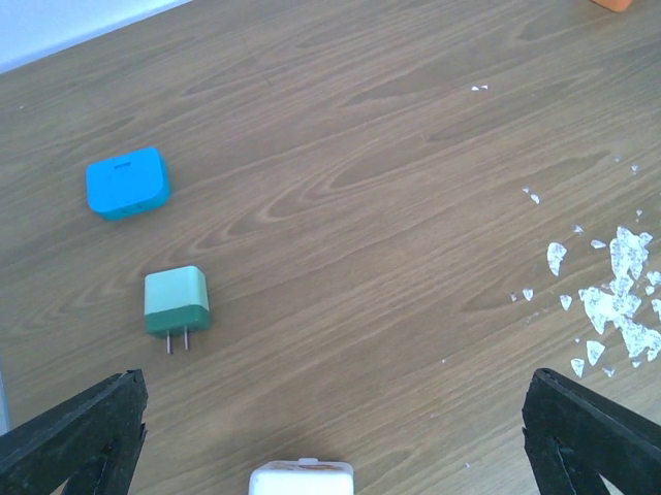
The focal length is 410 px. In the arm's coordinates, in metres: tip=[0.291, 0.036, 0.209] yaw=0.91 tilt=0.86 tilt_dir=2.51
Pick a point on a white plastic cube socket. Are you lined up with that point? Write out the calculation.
White plastic cube socket: at (304, 476)
Going straight down, the gripper lands at: (346, 419)
Error right in the picture ≈ -0.023 m
Error up in the picture ≈ -0.029 m
Picture right, in the arm's axes = (cos(yaw), sin(yaw)) = (cos(0.91), sin(0.91)) = (0.614, 0.790)
Picture up, in the arm's axes = (-sin(yaw), cos(yaw)) = (-0.790, 0.614)
Move = error right × picture right + error up × picture up = -0.023 × (0.614, 0.790) + (-0.029) × (-0.790, 0.614) = (0.009, -0.036) m
New position = tip + move = (0.291, 0.036) + (0.009, -0.036) = (0.300, 0.000) m
Length of the move = √(0.009² + (-0.036)²) = 0.037 m
Lined up (within 0.02 m)? 0.037 ≥ 0.02, so no
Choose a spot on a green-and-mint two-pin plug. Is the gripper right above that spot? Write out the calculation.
Green-and-mint two-pin plug: at (178, 311)
Going straight down, the gripper lands at: (346, 419)
Error right in the picture ≈ -0.116 m
Error up in the picture ≈ 0.072 m
Picture right, in the arm's axes = (cos(yaw), sin(yaw)) = (cos(0.91), sin(0.91)) = (0.614, 0.790)
Picture up, in the arm's axes = (-sin(yaw), cos(yaw)) = (-0.790, 0.614)
Move = error right × picture right + error up × picture up = -0.116 × (0.614, 0.790) + 0.072 × (-0.790, 0.614) = (-0.128, -0.047) m
New position = tip + move = (0.291, 0.036) + (-0.128, -0.047) = (0.163, -0.011) m
Length of the move = √((-0.128)² + (-0.047)²) = 0.136 m
Lined up (within 0.02 m)? 0.136 ≥ 0.02, so no
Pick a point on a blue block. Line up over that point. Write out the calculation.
Blue block: at (127, 185)
Going straight down, the gripper lands at: (346, 419)
Error right in the picture ≈ -0.179 m
Error up in the picture ≈ 0.185 m
Picture right, in the arm's axes = (cos(yaw), sin(yaw)) = (cos(0.91), sin(0.91)) = (0.614, 0.790)
Picture up, in the arm's axes = (-sin(yaw), cos(yaw)) = (-0.790, 0.614)
Move = error right × picture right + error up × picture up = -0.179 × (0.614, 0.790) + 0.185 × (-0.790, 0.614) = (-0.256, -0.028) m
New position = tip + move = (0.291, 0.036) + (-0.256, -0.028) = (0.035, 0.008) m
Length of the move = √((-0.256)² + (-0.028)²) = 0.258 m
Lined up to begin with (within 0.02 m)? 0.258 ≥ 0.02, so no
